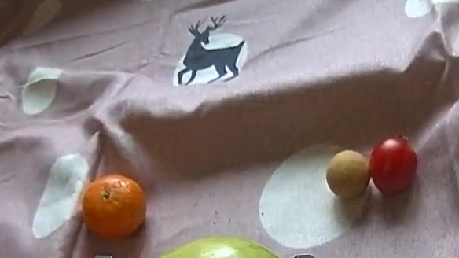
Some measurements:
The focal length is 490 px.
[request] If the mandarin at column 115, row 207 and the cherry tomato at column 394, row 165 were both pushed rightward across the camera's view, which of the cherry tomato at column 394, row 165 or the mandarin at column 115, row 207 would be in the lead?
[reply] The cherry tomato
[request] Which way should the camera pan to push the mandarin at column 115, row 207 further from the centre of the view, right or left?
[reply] Right
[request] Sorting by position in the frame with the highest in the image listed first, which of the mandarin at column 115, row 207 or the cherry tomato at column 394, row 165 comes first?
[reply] The cherry tomato
